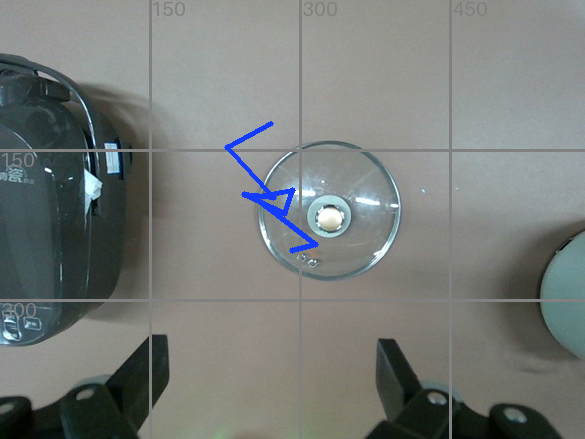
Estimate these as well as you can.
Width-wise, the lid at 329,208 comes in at 24.1cm.
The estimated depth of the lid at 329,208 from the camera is 55.7cm.
